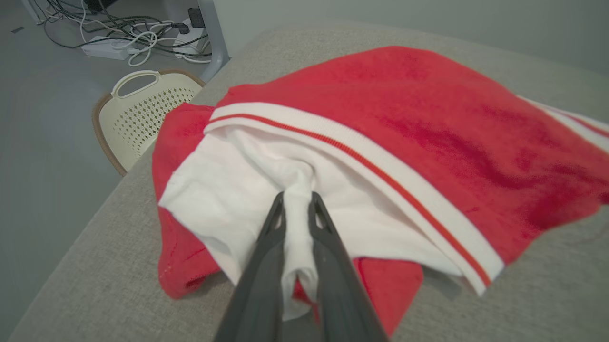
closer one (the cream perforated basket seen at (142, 109), the spot at pixel (476, 111))	the spot at pixel (476, 111)
estimated depth of the spot at pixel (112, 229)	14 cm
viewer distance to the spot at pixel (65, 108)	72 cm
